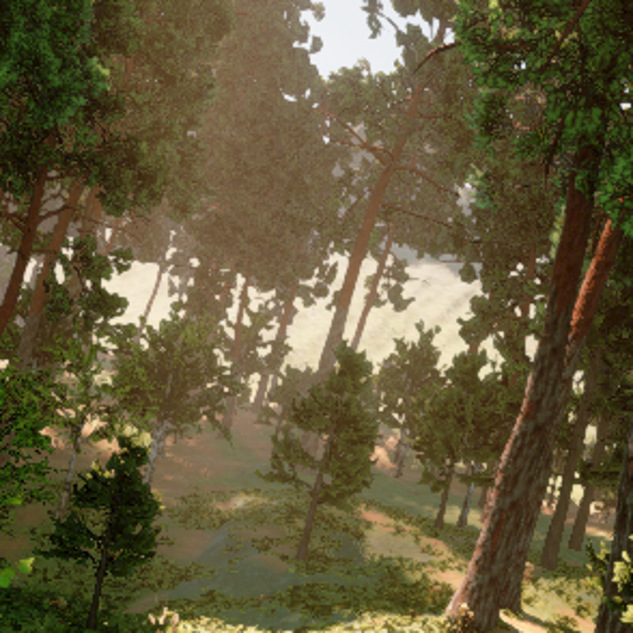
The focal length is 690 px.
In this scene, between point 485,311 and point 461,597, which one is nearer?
point 461,597

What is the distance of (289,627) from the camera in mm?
18027

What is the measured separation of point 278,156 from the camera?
5072 cm

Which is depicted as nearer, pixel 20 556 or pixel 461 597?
pixel 461 597

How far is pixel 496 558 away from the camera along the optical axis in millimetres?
14947

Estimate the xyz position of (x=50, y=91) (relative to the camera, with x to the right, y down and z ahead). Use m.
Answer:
(-6.45, -5.37, 17.42)

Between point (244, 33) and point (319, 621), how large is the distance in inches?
1908

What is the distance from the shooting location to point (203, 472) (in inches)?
1590

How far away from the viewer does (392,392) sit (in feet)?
190

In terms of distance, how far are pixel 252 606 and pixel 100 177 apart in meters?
14.5

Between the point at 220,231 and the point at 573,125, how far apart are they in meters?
36.9

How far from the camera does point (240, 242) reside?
47779 mm

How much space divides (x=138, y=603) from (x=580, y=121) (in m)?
19.9

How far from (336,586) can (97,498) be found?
12043 mm

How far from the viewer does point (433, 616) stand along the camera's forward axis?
53.4ft

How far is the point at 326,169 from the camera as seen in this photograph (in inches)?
2417

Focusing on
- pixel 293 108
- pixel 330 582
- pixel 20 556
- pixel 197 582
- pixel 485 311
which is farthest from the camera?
pixel 293 108

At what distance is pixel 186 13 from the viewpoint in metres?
34.1

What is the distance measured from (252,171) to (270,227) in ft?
13.2

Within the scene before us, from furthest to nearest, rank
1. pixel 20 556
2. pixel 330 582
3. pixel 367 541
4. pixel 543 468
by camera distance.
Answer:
pixel 367 541, pixel 20 556, pixel 330 582, pixel 543 468

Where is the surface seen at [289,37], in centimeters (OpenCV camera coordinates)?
(-205, -2141, 5595)

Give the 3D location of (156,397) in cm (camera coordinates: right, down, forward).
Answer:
(-743, 388, 3188)

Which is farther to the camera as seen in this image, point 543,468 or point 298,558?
point 298,558
